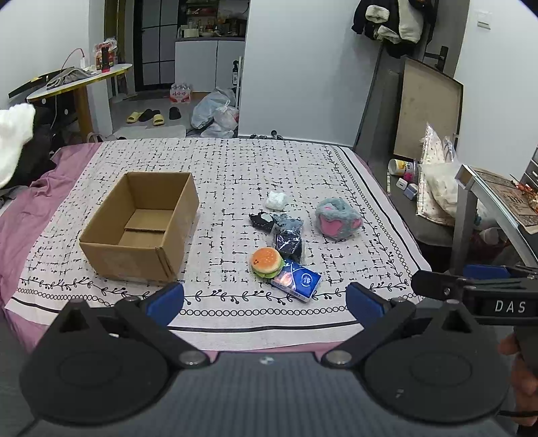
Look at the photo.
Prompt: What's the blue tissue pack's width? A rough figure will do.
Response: 7 centimeters

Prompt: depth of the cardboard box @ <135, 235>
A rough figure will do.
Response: 45 centimeters

